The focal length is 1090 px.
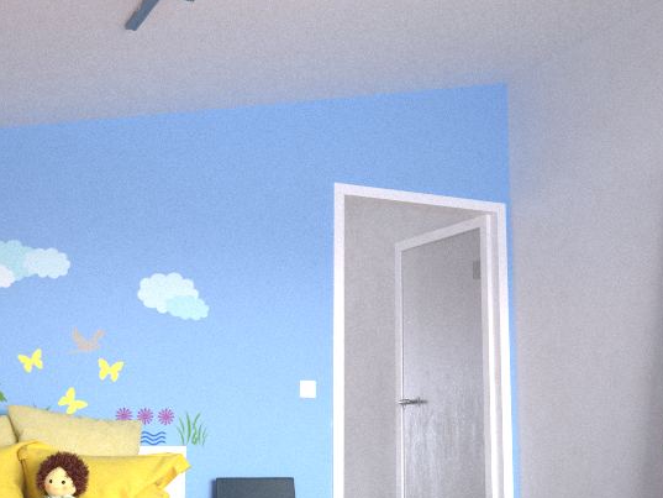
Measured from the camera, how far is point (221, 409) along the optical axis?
508cm

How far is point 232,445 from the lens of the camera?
5067mm

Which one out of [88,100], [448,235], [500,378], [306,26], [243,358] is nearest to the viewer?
[306,26]

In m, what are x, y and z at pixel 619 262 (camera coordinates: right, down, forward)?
(1.35, 0.06, 5.12)

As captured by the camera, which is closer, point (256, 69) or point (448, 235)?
point (256, 69)

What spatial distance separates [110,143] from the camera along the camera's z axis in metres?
5.07

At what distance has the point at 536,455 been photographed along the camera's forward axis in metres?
5.57

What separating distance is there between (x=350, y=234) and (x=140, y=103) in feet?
10.1

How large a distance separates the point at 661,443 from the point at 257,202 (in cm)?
217

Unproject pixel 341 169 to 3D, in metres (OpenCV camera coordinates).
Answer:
(0.05, -0.40, 5.56)

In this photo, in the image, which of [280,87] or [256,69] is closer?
[256,69]

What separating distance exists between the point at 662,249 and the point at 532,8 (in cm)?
121

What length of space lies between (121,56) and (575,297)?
99.8 inches

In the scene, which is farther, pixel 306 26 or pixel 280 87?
pixel 280 87

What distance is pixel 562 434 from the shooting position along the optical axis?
5396 mm

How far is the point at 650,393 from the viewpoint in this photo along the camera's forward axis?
4.86 meters

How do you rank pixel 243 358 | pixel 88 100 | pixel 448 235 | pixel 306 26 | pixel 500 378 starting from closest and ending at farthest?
1. pixel 306 26
2. pixel 88 100
3. pixel 243 358
4. pixel 500 378
5. pixel 448 235

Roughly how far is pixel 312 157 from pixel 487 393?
1.56m

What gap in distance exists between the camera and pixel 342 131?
5609 millimetres

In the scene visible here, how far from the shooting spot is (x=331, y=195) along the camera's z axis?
5516mm

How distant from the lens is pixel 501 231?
5.91 metres

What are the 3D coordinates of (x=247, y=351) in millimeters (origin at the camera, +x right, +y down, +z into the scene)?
(-397, 485, 5177)

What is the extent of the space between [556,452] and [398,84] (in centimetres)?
202
